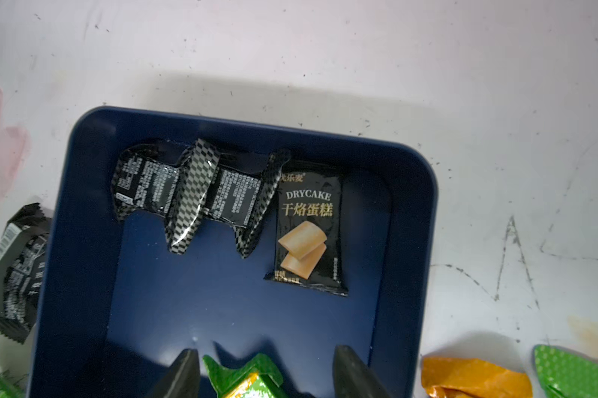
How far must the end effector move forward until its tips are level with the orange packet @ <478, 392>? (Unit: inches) 1.0 inches
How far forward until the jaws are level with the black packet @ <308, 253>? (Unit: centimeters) 6.8 centimeters
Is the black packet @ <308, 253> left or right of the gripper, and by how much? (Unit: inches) right by 1.1 inches
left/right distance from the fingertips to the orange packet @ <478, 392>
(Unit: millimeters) right by 122 millimeters
